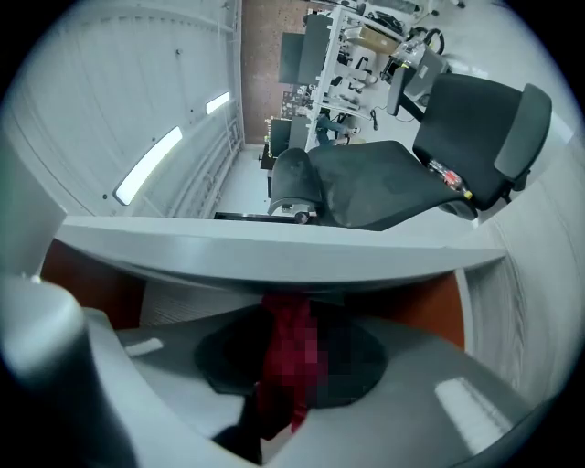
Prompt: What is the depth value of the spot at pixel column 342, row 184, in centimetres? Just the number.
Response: 42.2

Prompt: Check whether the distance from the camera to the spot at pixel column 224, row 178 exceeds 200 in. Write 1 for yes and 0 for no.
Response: 0

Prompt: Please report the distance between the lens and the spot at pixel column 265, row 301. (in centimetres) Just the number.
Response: 9.8

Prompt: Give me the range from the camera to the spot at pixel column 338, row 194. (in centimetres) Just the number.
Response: 40.2

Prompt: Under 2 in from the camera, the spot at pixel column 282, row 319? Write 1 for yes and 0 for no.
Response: 0

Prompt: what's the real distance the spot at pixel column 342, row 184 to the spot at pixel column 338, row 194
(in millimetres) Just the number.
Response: 50

